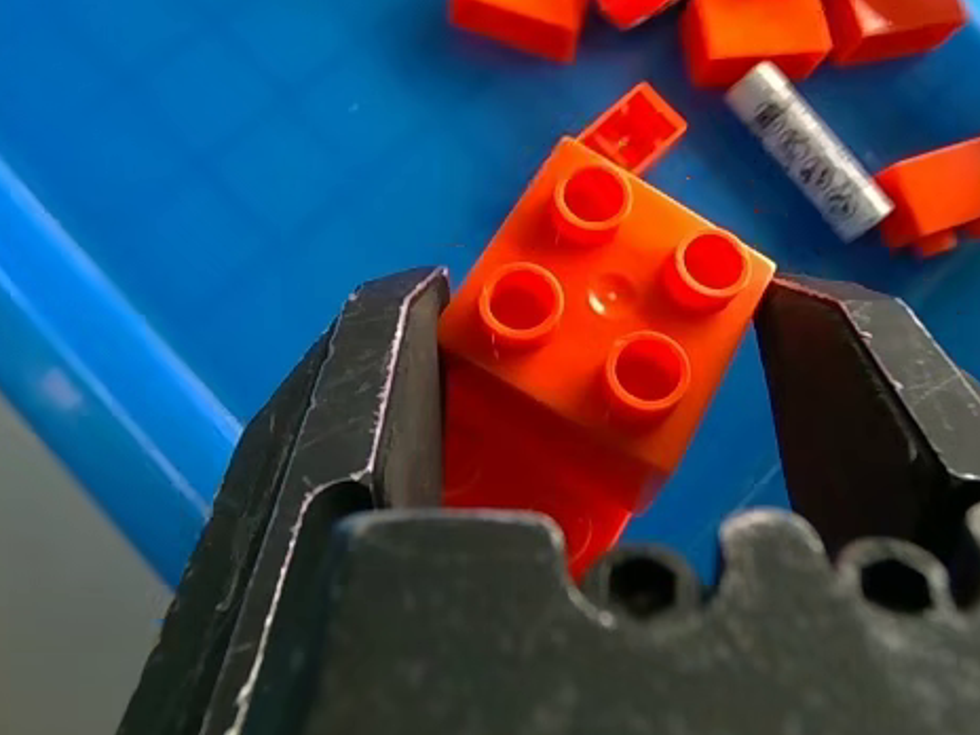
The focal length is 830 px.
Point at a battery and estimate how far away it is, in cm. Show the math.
Location: (801, 144)
Opposite edges: (744, 76), (873, 227)
Size in pixels = √((873 − 744)² + (227 − 76)²) = 199 px
Physical size ≈ 4.6 cm
Distance = focal length × physical size / size in pixels = 830 × 4.6 / 199 = 19.2 cm
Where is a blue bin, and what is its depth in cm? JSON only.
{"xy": [186, 106], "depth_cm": 18.4}
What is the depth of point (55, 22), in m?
0.185
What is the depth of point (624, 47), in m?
0.205
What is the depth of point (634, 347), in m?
0.095
